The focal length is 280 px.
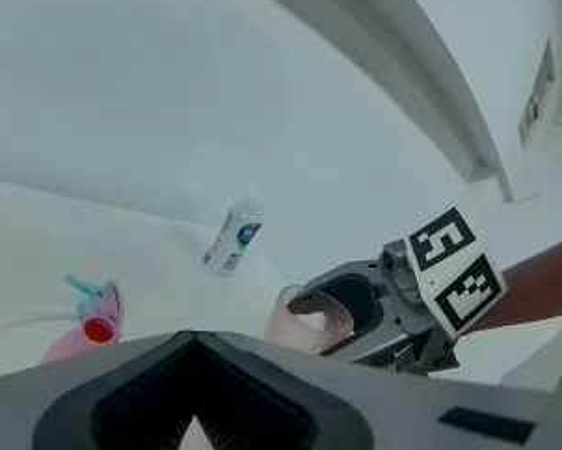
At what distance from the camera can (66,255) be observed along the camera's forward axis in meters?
0.34

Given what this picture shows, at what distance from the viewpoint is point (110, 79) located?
418 millimetres

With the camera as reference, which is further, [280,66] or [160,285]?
[280,66]

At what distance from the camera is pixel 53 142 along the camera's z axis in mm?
411

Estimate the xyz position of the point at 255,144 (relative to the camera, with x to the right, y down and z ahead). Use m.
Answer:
(-0.056, -0.199, 0.681)

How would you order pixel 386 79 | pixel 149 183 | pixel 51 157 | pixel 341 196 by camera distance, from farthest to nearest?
pixel 341 196
pixel 386 79
pixel 149 183
pixel 51 157

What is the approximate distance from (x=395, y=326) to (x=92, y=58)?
59.7 centimetres

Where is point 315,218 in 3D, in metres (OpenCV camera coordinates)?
(0.115, -0.021, 0.964)

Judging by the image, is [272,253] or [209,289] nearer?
[209,289]

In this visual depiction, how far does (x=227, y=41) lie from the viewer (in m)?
0.51

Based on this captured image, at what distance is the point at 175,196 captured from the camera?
2.083 feet

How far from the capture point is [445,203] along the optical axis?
1.50 metres

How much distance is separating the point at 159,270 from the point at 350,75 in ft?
2.26

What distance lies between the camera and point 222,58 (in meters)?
0.52

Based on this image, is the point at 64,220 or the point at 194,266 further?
the point at 194,266

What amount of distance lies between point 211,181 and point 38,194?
1.300ft

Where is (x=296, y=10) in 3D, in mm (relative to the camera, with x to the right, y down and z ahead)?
(64, -478, 550)

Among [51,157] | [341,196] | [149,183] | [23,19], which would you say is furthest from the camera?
[341,196]

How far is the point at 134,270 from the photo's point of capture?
417mm

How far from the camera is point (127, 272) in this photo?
15.83 inches

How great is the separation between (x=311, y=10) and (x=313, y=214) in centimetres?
59.5

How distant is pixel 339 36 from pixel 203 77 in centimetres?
37.7

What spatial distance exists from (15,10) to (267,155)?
63.7 cm
